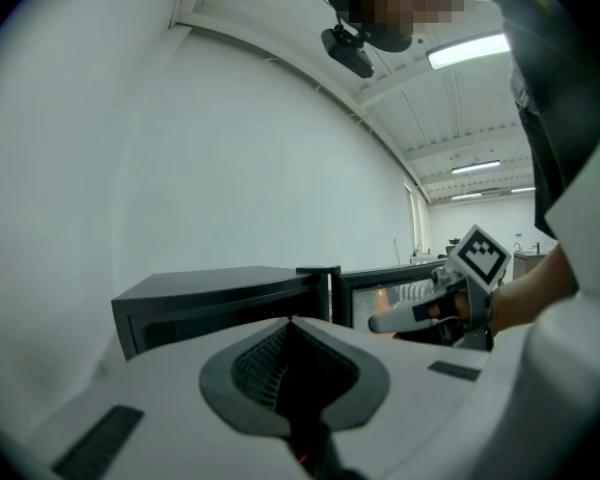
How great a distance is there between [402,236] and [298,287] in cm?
265.0

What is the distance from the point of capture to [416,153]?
2.506 meters

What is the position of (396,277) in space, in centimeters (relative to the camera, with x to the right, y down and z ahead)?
(21.5, 8.4, 31.7)

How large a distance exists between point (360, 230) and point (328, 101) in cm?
146.2

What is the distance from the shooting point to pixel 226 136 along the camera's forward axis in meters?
0.707

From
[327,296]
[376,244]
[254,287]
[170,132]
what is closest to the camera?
[254,287]

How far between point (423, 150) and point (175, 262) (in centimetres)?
393.0

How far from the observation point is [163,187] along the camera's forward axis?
20.07 inches

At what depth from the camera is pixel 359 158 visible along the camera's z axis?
1.635 m

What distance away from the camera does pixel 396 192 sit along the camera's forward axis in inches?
91.56

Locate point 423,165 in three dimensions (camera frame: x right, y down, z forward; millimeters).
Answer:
(2929, -1757, 3020)

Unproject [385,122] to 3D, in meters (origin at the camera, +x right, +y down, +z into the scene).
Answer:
(1.323, -1.792, 1.917)

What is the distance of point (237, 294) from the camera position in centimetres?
21.6

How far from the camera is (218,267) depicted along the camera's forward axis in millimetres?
651

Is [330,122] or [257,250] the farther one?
[330,122]

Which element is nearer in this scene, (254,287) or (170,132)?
(254,287)

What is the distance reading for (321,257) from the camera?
1089 millimetres

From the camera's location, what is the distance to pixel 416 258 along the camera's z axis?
8.435ft

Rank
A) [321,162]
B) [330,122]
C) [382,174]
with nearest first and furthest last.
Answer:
[321,162], [330,122], [382,174]

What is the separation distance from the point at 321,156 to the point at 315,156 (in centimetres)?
7.9

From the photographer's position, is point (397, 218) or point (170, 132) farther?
point (397, 218)

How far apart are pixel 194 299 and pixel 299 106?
152.7 centimetres

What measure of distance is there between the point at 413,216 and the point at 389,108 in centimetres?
221.9
